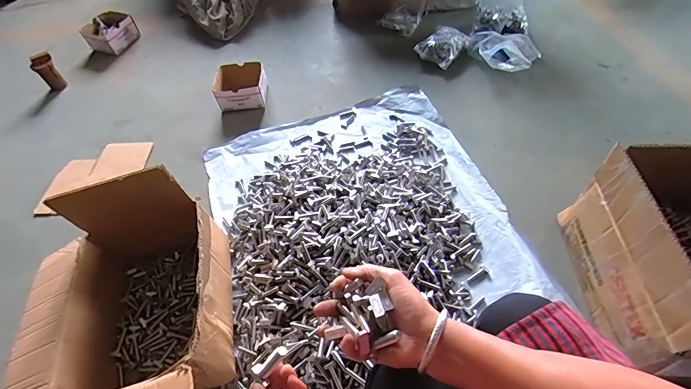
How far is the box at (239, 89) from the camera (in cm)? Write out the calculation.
Opposite edges: (212, 87), (267, 87)
True span ~ 18.3 cm
Apparent span = 267 - 212 = 55 px
Focal length ~ 350 px
Distance = focal length * true span / apparent span = 350 * 18.3 / 55 = 116.5 cm
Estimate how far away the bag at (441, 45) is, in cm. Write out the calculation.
Opposite edges: (456, 29), (427, 61)
True span ~ 14.9 cm
Apparent span = sqrt((456 - 427)**2 + (61 - 29)**2) = 43 px
Distance = focal length * true span / apparent span = 350 * 14.9 / 43 = 121.3 cm
